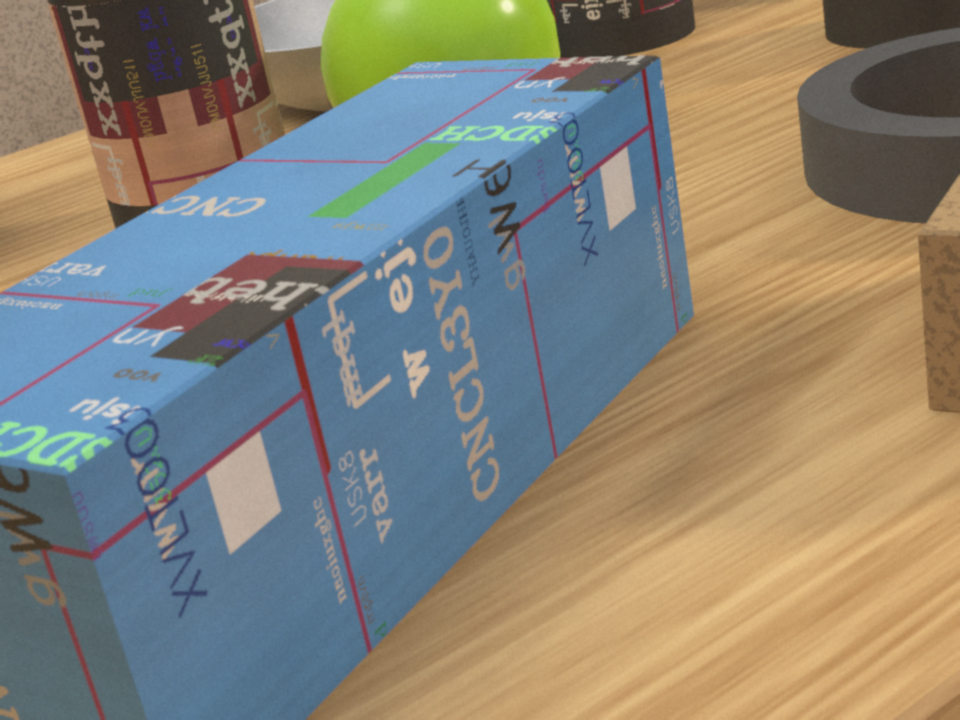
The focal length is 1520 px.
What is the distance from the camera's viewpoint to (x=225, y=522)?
23.2cm

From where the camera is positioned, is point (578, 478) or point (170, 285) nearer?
point (170, 285)

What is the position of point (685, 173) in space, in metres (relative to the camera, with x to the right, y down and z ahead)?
(0.063, -0.057, 0.469)

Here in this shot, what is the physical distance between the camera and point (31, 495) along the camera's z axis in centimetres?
21.1

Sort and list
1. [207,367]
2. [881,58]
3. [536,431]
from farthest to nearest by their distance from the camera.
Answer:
[881,58] → [536,431] → [207,367]

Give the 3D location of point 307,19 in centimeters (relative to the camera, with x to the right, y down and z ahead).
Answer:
(-7.6, -15.0, 67.1)

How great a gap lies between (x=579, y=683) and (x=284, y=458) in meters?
0.061

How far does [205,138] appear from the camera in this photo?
479 mm

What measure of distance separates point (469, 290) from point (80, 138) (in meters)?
0.410

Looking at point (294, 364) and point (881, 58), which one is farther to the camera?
point (881, 58)

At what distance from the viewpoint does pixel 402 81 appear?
1.194 feet

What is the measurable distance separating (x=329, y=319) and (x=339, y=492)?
1.17 inches

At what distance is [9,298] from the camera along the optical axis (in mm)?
272

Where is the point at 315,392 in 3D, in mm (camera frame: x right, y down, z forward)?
(-27, 5, 248)

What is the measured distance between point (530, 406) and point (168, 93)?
216 mm

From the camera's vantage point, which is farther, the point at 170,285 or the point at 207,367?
the point at 170,285

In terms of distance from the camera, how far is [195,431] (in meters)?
0.225

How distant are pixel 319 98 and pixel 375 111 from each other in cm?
25.4

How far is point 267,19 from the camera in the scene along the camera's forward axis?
0.662 metres

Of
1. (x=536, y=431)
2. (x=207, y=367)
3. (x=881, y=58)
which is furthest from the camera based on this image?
(x=881, y=58)

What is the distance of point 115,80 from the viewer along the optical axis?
0.471 m

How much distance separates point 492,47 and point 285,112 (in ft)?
0.579

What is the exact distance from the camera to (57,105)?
12.222 feet
